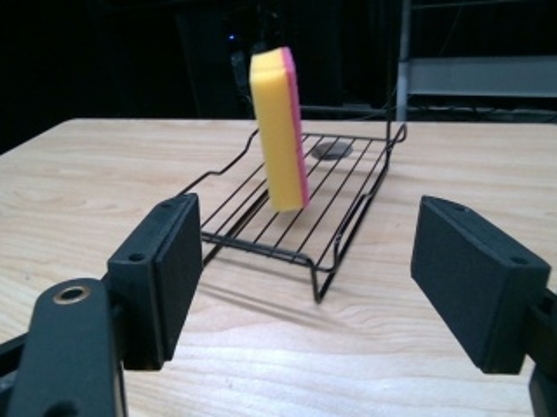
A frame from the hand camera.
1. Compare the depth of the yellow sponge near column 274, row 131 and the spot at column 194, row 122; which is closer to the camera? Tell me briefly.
Looks like the yellow sponge near column 274, row 131.
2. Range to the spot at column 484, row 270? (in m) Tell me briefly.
Close to 0.073 m.
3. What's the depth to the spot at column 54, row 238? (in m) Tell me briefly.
Close to 0.390 m.
